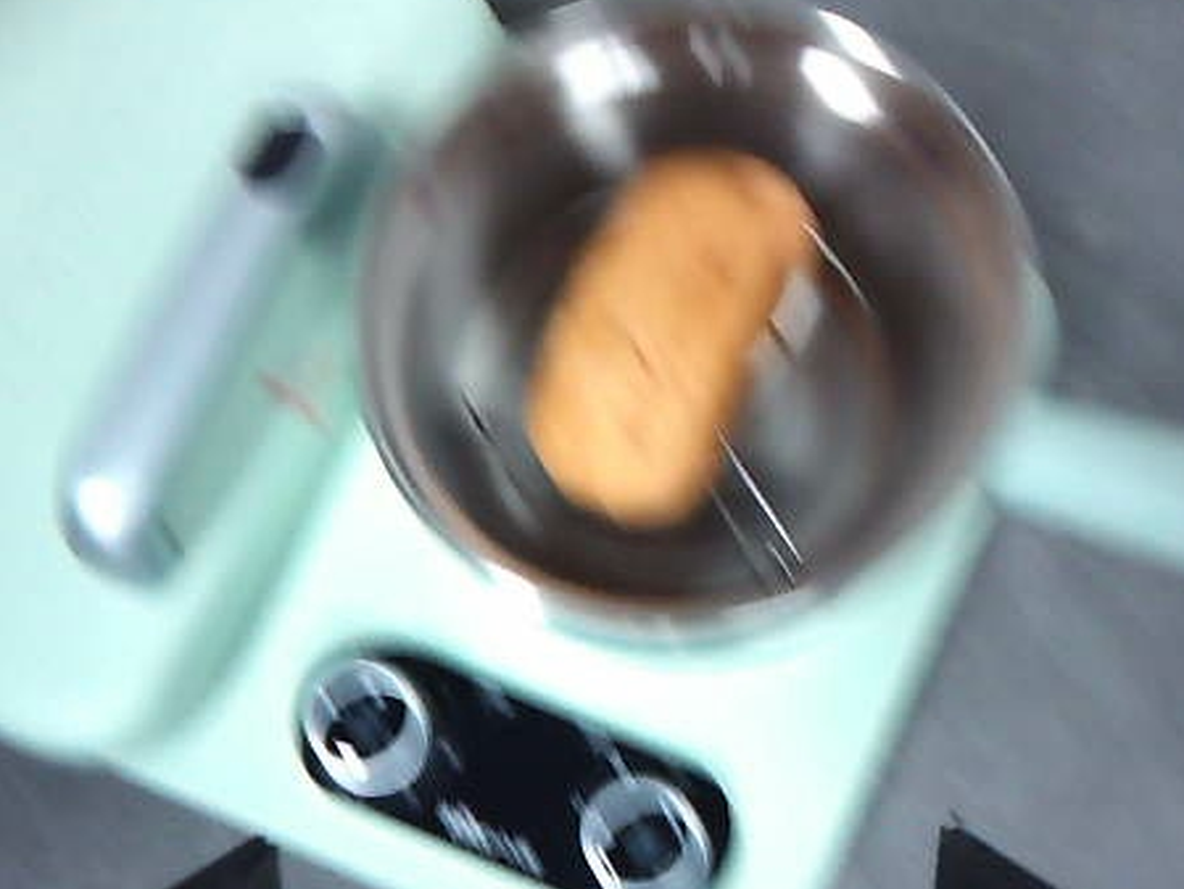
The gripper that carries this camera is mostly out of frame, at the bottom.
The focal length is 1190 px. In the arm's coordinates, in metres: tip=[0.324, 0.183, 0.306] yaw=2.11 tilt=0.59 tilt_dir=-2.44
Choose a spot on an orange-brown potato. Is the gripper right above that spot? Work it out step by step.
Orange-brown potato: pixel (676, 283)
Spot straight below the gripper: (681, 857)
Offset right in the picture ≈ 0.001 m
Offset up in the picture ≈ 0.129 m
Picture right, in the arm's axes = (cos(yaw), sin(yaw)) = (cos(2.11), sin(2.11)) = (-0.513, 0.858)
Picture up, in the arm's axes = (-sin(yaw), cos(yaw)) = (-0.858, -0.513)
Move = offset right × picture right + offset up × picture up = 0.001 × (-0.513, 0.858) + 0.129 × (-0.858, -0.513) = (-0.111, -0.065) m
Goal = tip + move = (0.324, 0.183) + (-0.111, -0.065) = (0.213, 0.118) m
Length of the move = √((-0.111)² + (-0.065)²) = 0.129 m
Lined up (within 0.02 m)? 0.129 ≥ 0.02, so no
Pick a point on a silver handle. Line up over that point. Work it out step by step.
Silver handle: pixel (138, 441)
Spot straight below the gripper: (681, 857)
Offset right in the picture ≈ -0.129 m
Offset up in the picture ≈ 0.097 m
Picture right, in the arm's axes = (cos(yaw), sin(yaw)) = (cos(2.11), sin(2.11)) = (-0.513, 0.858)
Picture up, in the arm's axes = (-sin(yaw), cos(yaw)) = (-0.858, -0.513)
Move = offset right × picture right + offset up × picture up = -0.129 × (-0.513, 0.858) + 0.097 × (-0.858, -0.513) = (-0.017, -0.160) m
Goal = tip + move = (0.324, 0.183) + (-0.017, -0.160) = (0.307, 0.023) m
Length of the move = √((-0.017)² + (-0.160)²) = 0.161 m
Lined up already (within 0.02 m)? 0.161 ≥ 0.02, so no
